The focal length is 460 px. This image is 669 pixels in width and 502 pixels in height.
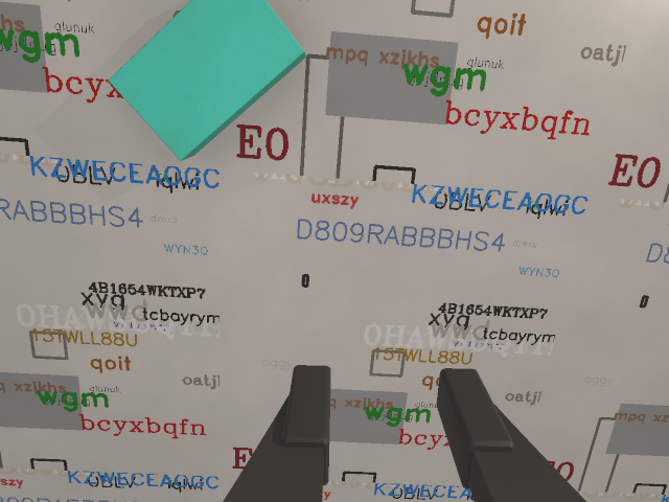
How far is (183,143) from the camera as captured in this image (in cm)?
23.5

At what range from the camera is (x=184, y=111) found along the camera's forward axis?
23.0 centimetres

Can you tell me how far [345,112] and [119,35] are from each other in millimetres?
127

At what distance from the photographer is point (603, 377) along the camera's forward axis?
1.037ft

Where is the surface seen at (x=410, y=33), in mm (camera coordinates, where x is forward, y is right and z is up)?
(247, 41, 118)

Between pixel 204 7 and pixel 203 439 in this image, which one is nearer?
pixel 204 7

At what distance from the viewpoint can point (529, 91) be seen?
258 mm

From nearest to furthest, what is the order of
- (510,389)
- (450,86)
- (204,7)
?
(204,7) < (450,86) < (510,389)

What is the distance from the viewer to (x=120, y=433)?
0.32 metres

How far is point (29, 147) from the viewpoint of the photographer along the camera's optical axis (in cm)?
26.0

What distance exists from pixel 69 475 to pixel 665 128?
45.3 cm

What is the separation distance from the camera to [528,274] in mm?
291

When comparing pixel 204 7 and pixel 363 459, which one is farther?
pixel 363 459

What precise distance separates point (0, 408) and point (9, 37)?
23.7 cm

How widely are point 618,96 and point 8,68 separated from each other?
1.110 ft

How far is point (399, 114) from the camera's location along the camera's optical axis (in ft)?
0.85

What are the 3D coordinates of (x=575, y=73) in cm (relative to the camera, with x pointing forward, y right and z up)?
(25.6, 13.5, 9.9)

